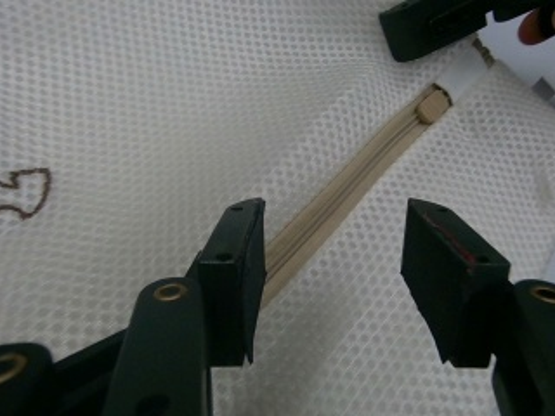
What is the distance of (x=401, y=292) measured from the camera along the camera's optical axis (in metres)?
0.155

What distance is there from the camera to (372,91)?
19.0 centimetres

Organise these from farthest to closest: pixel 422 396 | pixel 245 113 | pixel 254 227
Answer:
pixel 245 113, pixel 422 396, pixel 254 227

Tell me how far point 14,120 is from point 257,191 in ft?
0.344

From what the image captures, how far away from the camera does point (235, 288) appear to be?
0.242 ft

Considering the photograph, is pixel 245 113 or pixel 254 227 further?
pixel 245 113

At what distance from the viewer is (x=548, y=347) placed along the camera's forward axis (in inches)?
2.14

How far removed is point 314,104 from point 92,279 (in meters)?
0.123

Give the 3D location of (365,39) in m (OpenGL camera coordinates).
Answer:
(0.047, 0.091, -0.200)

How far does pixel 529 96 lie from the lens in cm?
19.8

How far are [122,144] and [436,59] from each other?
0.545ft

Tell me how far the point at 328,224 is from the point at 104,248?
0.091 meters

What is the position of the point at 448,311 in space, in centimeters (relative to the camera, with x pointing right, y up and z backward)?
(3.6, -2.2, -7.7)

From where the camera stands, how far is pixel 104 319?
124mm

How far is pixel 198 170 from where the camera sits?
0.172m

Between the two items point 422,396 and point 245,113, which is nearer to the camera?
point 422,396

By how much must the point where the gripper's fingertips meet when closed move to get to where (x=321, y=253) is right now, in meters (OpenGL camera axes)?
(0.003, -0.012, -0.045)

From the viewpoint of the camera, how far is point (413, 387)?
0.144 meters

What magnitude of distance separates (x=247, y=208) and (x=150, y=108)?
0.109 m

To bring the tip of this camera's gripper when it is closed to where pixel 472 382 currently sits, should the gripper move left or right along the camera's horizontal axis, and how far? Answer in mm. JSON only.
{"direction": "right", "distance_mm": 59}

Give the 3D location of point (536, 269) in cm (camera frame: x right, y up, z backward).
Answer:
(12.7, -3.0, -17.6)

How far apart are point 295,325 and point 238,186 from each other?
63 millimetres

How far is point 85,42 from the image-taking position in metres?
0.178

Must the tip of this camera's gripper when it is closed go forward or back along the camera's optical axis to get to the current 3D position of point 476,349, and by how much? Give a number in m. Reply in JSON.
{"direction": "back", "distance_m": 0.040}

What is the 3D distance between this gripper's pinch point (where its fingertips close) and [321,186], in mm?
58

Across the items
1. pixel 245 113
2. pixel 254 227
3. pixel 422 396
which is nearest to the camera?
pixel 254 227
